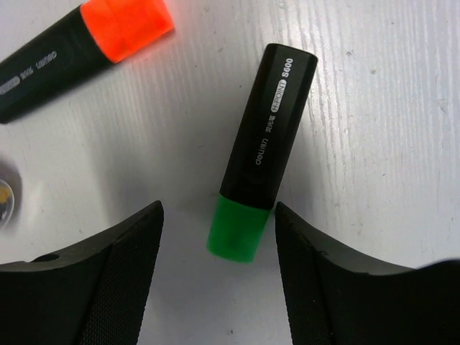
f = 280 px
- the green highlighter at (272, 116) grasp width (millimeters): 26
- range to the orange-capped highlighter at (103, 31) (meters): 0.12
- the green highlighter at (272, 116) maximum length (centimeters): 11
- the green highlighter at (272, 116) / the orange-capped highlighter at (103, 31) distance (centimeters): 8
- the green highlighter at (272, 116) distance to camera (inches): 5
